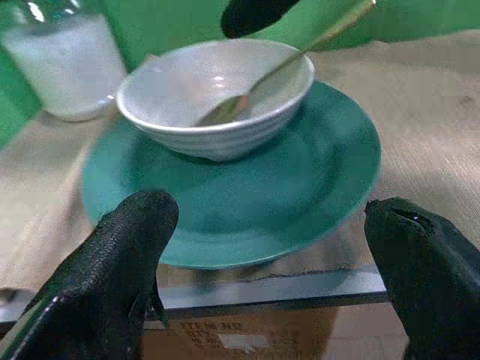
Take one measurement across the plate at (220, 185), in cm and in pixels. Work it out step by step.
Physical size ≈ 20.0 cm
Edges: (86, 211), (379, 155)
Size in pixels = √((379 - 86)² + (211 - 155)²) = 298 px
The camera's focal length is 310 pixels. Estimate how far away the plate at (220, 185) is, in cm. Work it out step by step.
Depth = focal length × physical size / size in pixels = 310 × 20.0 / 298 = 20.8 cm
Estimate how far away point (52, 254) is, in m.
0.21
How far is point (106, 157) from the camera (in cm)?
24.7
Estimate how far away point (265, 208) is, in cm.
21.4
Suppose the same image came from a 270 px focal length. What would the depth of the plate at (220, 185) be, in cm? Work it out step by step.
Depth = focal length × physical size / size in pixels = 270 × 20.0 / 298 = 18.1 cm
